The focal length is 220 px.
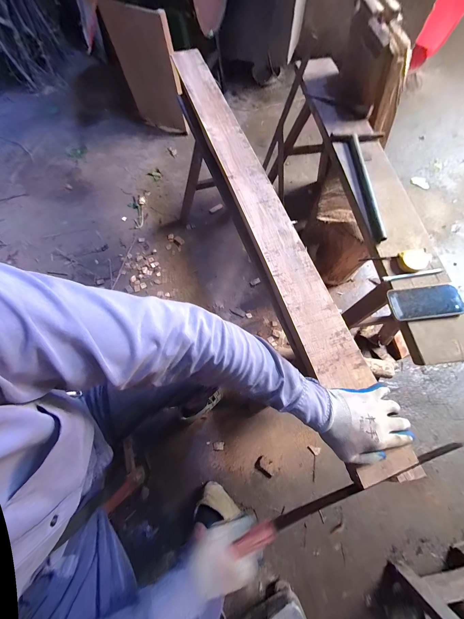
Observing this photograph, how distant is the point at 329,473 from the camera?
0.76 meters

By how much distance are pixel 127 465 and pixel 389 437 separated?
2.696 ft

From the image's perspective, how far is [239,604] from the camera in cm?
64.5

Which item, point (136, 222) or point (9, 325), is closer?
point (9, 325)

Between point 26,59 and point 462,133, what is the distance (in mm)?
2920

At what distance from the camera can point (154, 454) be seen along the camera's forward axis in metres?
0.81

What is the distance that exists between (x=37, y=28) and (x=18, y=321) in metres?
2.54

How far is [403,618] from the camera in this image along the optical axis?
2.100ft

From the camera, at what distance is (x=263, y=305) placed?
1.03 m

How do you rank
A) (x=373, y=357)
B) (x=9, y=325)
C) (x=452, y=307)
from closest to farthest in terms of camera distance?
(x=9, y=325)
(x=452, y=307)
(x=373, y=357)

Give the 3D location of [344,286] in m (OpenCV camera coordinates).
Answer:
(0.545, -0.113, 1.080)

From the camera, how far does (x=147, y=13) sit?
103.0cm

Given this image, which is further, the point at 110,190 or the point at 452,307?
the point at 110,190

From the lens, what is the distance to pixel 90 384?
0.721 feet

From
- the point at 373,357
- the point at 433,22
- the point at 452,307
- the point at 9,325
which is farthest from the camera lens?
the point at 433,22

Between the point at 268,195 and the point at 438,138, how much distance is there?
172.9 cm

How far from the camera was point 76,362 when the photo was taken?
0.643ft

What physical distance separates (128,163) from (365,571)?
204.7 cm

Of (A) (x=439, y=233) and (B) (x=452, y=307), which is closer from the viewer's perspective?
(B) (x=452, y=307)

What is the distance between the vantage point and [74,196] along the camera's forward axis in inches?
48.56

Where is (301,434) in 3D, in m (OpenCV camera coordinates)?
(0.258, 0.463, 0.827)

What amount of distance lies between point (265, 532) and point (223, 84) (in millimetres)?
2246

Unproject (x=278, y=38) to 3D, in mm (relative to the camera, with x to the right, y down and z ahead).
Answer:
(286, -1652, 1359)
